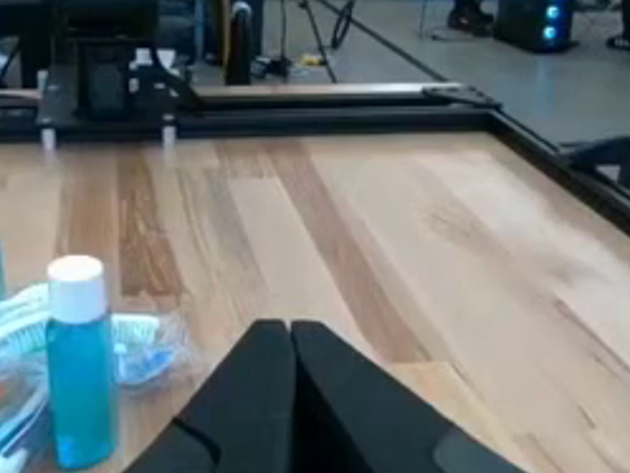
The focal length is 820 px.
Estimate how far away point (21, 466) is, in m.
0.336
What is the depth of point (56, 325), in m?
0.332
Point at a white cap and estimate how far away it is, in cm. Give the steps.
Pixel: (77, 299)
Opposite edges: (75, 255), (80, 321)
Size in pixels = sqrt((80 - 75)^2 + (321 - 255)^2) = 66 px
Physical size ≈ 2.6 cm
Distance = focal length * physical size / size in pixels = 820 * 2.6 / 66 = 32.3 cm
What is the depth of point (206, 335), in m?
0.459
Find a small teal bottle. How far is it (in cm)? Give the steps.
Pixel: (84, 403)
Opposite edges: (50, 364), (115, 360)
Size in pixels = sqrt((115 - 50)^2 + (364 - 360)^2) = 65 px
Physical size ≈ 2.7 cm
Distance = focal length * physical size / size in pixels = 820 * 2.7 / 65 = 34.1 cm
